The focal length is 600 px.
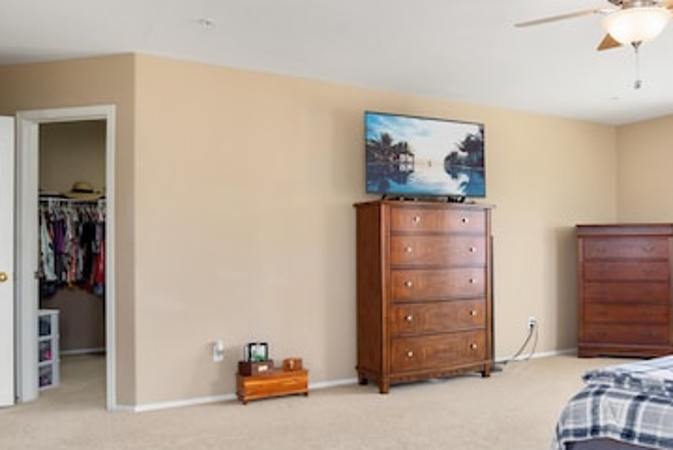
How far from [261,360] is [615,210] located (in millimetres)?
4223

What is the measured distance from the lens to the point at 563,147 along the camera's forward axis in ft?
19.5

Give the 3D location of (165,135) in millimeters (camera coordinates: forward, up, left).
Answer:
(4407, 616, 1170)

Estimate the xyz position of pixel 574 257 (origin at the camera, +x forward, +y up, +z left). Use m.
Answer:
(5.95, -0.34, -2.49)

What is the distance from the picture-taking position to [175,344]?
4367 mm

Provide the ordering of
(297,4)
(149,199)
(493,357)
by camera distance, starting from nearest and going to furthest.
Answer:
(297,4) → (149,199) → (493,357)

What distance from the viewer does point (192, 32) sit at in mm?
3913

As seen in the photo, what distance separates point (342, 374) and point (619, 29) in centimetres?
333

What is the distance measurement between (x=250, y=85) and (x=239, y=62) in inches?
8.4

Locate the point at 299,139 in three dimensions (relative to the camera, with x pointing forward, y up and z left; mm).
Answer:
(4796, 664, 272)

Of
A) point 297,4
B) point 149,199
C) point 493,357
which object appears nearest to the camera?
point 297,4

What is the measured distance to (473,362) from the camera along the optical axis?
15.8 ft

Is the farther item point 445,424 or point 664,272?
point 664,272

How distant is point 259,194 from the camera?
4656 millimetres

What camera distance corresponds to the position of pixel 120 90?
438 cm

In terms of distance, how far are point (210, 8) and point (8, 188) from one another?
7.02 ft

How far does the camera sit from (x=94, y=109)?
4443 mm

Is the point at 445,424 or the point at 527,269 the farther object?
the point at 527,269

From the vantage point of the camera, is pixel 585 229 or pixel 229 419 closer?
pixel 229 419

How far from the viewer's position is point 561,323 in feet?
19.2

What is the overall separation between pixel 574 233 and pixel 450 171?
180 centimetres

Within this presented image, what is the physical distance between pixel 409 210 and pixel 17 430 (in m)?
2.95

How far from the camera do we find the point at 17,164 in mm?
4630
